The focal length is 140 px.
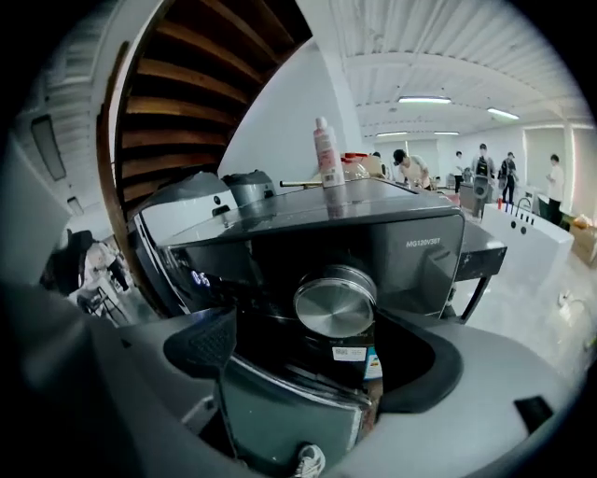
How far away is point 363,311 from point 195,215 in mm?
732

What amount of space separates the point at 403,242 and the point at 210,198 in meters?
0.80

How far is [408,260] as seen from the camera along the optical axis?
8.5cm

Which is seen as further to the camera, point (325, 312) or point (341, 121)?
point (341, 121)

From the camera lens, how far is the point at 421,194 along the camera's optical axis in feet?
0.37

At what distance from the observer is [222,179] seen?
1.09 metres

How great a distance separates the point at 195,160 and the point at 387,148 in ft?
18.74

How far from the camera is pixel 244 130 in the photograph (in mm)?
1338

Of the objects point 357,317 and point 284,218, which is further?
point 284,218

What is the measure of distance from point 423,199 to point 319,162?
1.205ft

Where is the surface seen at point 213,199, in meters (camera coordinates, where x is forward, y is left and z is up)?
(0.655, 0.456, 0.214)

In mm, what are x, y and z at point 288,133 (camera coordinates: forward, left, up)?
(1294, 124, 1132)

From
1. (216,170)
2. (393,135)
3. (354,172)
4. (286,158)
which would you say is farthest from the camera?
(393,135)

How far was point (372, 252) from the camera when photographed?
0.09m

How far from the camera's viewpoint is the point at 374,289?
0.10 metres

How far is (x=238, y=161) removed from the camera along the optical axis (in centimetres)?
154.8

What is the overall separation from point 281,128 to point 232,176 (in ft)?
2.52

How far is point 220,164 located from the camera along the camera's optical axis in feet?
5.28

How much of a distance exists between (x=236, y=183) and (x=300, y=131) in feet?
2.86

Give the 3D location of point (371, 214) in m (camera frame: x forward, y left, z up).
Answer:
(0.088, -0.048, 0.017)

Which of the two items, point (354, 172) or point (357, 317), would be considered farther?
point (354, 172)

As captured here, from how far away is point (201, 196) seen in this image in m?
0.60

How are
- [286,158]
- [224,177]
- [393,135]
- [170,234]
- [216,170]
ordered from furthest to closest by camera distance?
[393,135]
[216,170]
[286,158]
[224,177]
[170,234]
